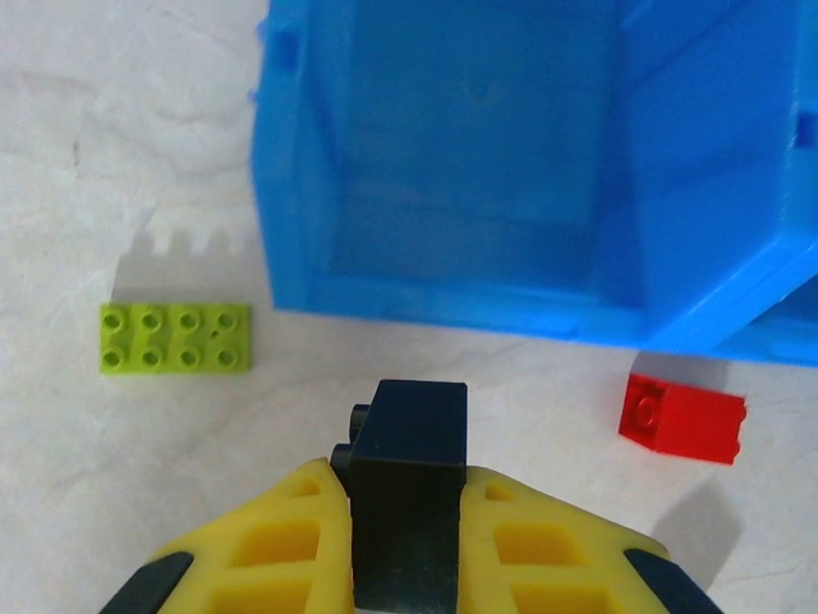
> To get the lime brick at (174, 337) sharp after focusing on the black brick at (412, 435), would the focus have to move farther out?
yes
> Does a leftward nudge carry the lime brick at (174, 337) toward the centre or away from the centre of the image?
away from the centre
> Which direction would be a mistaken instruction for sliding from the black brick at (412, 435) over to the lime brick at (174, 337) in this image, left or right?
right
